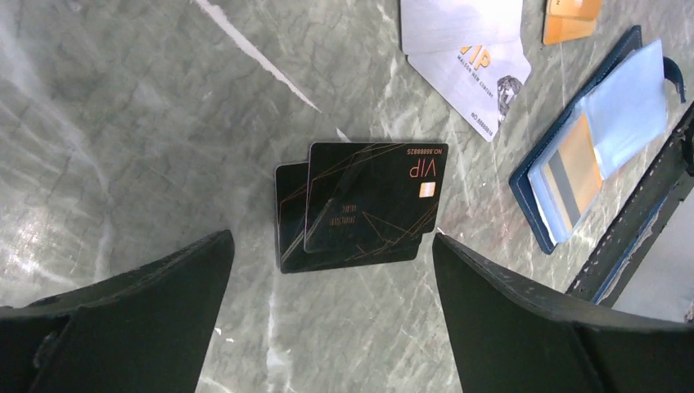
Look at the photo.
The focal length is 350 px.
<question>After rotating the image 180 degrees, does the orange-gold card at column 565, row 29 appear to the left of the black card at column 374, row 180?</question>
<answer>Yes.</answer>
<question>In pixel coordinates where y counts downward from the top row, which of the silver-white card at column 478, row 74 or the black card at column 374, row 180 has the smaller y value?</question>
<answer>The silver-white card.</answer>
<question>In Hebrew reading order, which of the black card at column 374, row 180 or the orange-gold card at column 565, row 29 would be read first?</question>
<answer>The orange-gold card.</answer>
